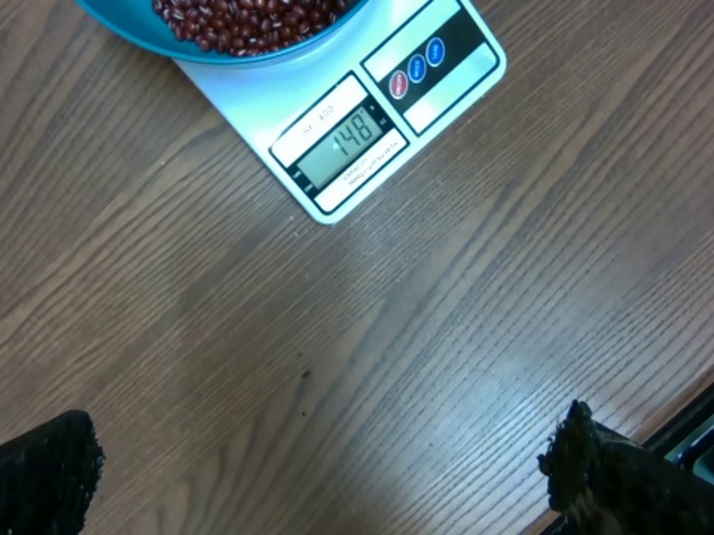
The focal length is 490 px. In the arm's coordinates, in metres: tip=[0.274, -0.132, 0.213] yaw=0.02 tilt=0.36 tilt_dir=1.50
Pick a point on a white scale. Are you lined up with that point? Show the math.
White scale: pixel (338, 109)
Going straight down, the gripper lands at: (321, 286)
Error right in the image ≈ 0.009 m
Error up in the image ≈ 0.109 m
Image right, in the arm's axes = (cos(yaw), sin(yaw)) = (cos(0.02), sin(0.02)) = (1.000, 0.020)
Image up, in the arm's axes = (-sin(yaw), cos(yaw)) = (-0.020, 1.000)
Move = error right * image right + error up * image up = 0.009 * (1.000, 0.020) + 0.109 * (-0.020, 1.000) = (0.007, 0.109) m
New position = tip + move = (0.274, -0.132) + (0.007, 0.109) = (0.281, -0.023) m
Distance to move = sqrt(0.007^2 + 0.109^2) = 0.109 m
Lined up (within 0.02 m)? 0.109 >= 0.02, so no
